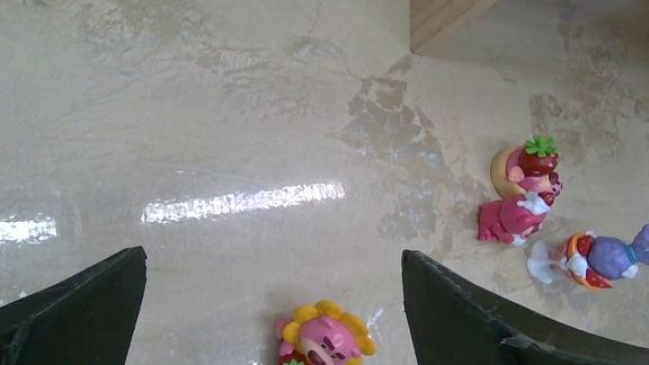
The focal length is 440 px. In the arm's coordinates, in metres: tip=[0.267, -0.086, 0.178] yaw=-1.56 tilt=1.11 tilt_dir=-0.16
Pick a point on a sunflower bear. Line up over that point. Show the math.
Sunflower bear: pixel (325, 339)
Spot straight below the gripper: (197, 275)
Offset right in the picture ≈ 0.073 m
Offset up in the picture ≈ -0.039 m
Picture right, in the arm's axes = (cos(yaw), sin(yaw)) = (cos(-1.56), sin(-1.56)) = (0.011, -1.000)
Picture up, in the arm's axes = (-sin(yaw), cos(yaw)) = (1.000, 0.011)
Move = offset right × picture right + offset up × picture up = 0.073 × (0.011, -1.000) + (-0.039) × (1.000, 0.011) = (-0.038, -0.073) m
Goal = tip + move = (0.267, -0.086) + (-0.038, -0.073) = (0.229, -0.159) m
Length of the move = √((-0.038)² + (-0.073)²) = 0.082 m
Lined up before moving (within 0.02 m)? 0.082 ≥ 0.02, so no
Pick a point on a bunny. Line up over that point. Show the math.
Bunny: pixel (593, 255)
Spot straight below the gripper: (197, 275)
Offset right in the picture ≈ 0.319 m
Offset up in the picture ≈ 0.021 m
Picture right, in the arm's axes = (cos(yaw), sin(yaw)) = (cos(-1.56), sin(-1.56)) = (0.011, -1.000)
Picture up, in the arm's axes = (-sin(yaw), cos(yaw)) = (1.000, 0.011)
Move = offset right × picture right + offset up × picture up = 0.319 × (0.011, -1.000) + 0.021 × (1.000, 0.011) = (0.025, -0.319) m
Goal = tip + move = (0.267, -0.086) + (0.025, -0.319) = (0.292, -0.405) m
Length of the move = √(0.025² + (-0.319)²) = 0.320 m
Lined up before moving (within 0.02 m)? 0.320 ≥ 0.02, so no
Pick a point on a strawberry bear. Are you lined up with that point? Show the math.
Strawberry bear: pixel (519, 198)
Spot straight below the gripper: (197, 275)
Offset right in the picture ≈ 0.253 m
Offset up in the picture ≈ 0.065 m
Picture right, in the arm's axes = (cos(yaw), sin(yaw)) = (cos(-1.56), sin(-1.56)) = (0.011, -1.000)
Picture up, in the arm's axes = (-sin(yaw), cos(yaw)) = (1.000, 0.011)
Move = offset right × picture right + offset up × picture up = 0.253 × (0.011, -1.000) + 0.065 × (1.000, 0.011) = (0.068, -0.252) m
Goal = tip + move = (0.267, -0.086) + (0.068, -0.252) = (0.335, -0.338) m
Length of the move = √(0.068² + (-0.252)²) = 0.261 m
Lined up (within 0.02 m)? 0.261 ≥ 0.02, so no
